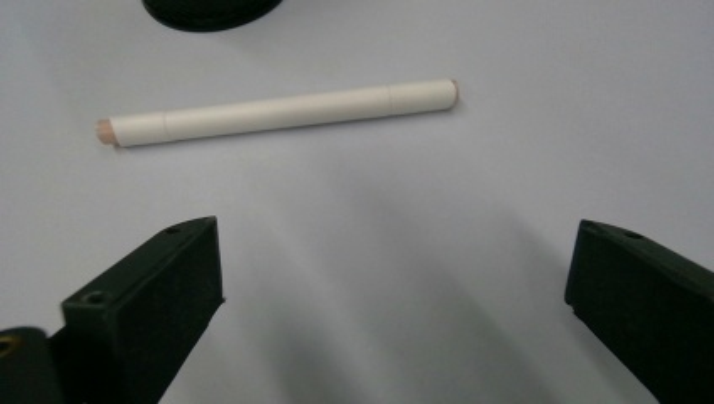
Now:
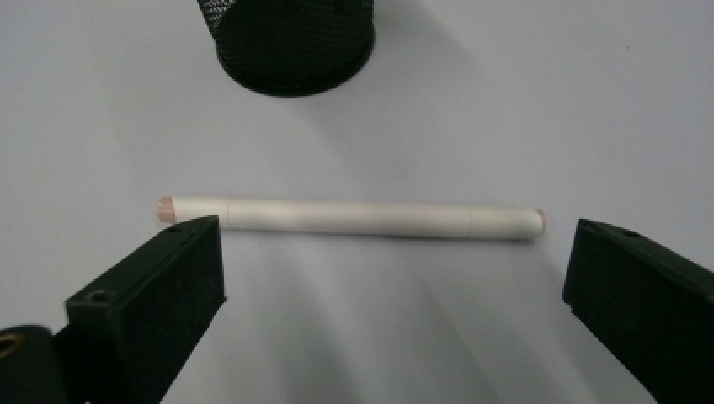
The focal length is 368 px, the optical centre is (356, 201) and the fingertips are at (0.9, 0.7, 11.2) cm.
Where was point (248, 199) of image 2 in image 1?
[181, 109]
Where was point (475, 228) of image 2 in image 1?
[394, 102]
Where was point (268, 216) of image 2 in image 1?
[202, 123]
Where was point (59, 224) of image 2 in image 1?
out of view
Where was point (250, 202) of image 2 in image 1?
[183, 112]
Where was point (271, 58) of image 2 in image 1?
out of view
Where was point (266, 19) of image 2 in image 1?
out of view
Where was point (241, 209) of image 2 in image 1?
[177, 118]
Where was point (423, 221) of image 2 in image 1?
[345, 104]
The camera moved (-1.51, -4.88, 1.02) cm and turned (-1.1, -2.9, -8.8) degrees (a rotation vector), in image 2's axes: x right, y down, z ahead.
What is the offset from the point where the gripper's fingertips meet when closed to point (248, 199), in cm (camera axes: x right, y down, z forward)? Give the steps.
Match in image 1: (181, 109)
Lens distortion: small
Without the rotation = (181, 109) rotated by (1.1, 2.9, 8.8) degrees = (219, 80)
Shift in y = 80 - 199 = -119 px
Pixels from centre = 80 - 201 = -121 px
Depth = (focal length · move down - pixels from centre · move ahead) / shift = (368 · (-4.88) - (-121) · 1.02) / (-119) = (-1795.84 - (-123.42)) / (-119) = -1672.42 / (-119) = 14.1 cm
Right of the camera = (x - centre x) · depth / focal length = (248 - 356) · 14.1 / 368 = -4.1 cm
Down from the camera = (y - centre y) · depth / focal length = (199 - 201) · 14.1 / 368 = -0.1 cm
Offset = (right, down, depth) - fingertips = (-4.1, -0.1, 14.1) - (0.9, 0.7, 11.2) = (-5.0, -0.8, 2.9) cm
Would the fingertips close on that exact spot? no
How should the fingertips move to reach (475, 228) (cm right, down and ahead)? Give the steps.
Match in image 1: (394, 102)
Lens distortion: small
Without the rotation = (394, 102) rotated by (1.1, 2.9, 8.8) degrees = (429, 102)
Shift in y = 102 - 228 = -126 px
Pixels from centre = 102 - 201 = -99 px
Depth = (focal length · move down - pixels from centre · move ahead) / shift = (368 · (-4.88) - (-99) · 1.02) / (-126) = (-1795.84 - (-100.98)) / (-126) = -1694.86 / (-126) = 13.5 cm
Right of the camera = (x - centre x) · depth / focal length = (475 - 356) · 13.5 / 368 = 4.4 cm
Down from the camera = (y - centre y) · depth / focal length = (228 - 201) · 13.5 / 368 = 1.0 cm
Offset = (right, down, depth) - fingertips = (4.4, 1.0, 13.5) - (0.9, 0.7, 11.2) = (3.5, 0.3, 2.3) cm
Would the fingertips close on that exact spot? no
